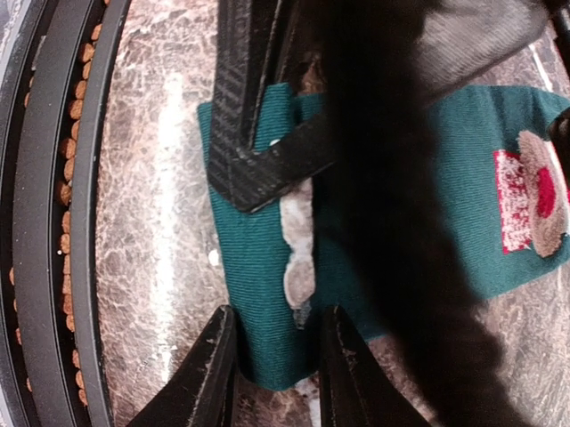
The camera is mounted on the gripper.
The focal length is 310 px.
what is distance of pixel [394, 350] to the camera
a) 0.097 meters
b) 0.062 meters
a)
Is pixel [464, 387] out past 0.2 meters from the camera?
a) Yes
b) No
b)
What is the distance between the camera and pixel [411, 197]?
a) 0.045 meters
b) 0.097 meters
b)
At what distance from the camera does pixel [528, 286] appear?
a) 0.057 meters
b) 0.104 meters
b)
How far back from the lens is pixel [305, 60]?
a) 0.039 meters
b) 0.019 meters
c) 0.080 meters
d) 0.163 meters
c)
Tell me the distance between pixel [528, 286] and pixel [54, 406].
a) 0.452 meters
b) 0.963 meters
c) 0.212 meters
c)
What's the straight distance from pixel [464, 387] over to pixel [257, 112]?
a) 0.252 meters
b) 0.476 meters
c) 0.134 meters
c)
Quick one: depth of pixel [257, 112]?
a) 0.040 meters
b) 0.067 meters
b)
